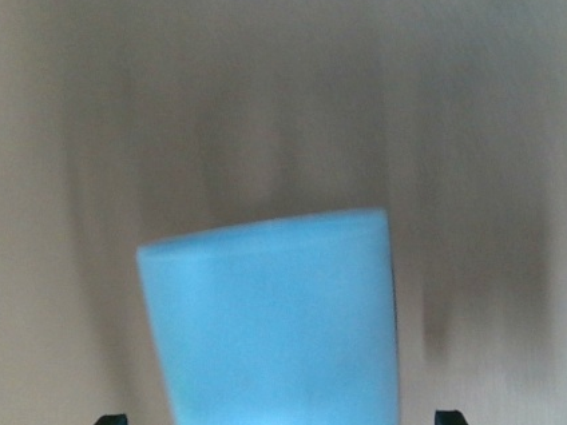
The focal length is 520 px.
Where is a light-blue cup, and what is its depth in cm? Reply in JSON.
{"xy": [270, 314], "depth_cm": 14.9}
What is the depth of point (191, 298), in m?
0.154
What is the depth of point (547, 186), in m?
0.171
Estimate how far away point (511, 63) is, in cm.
17.3
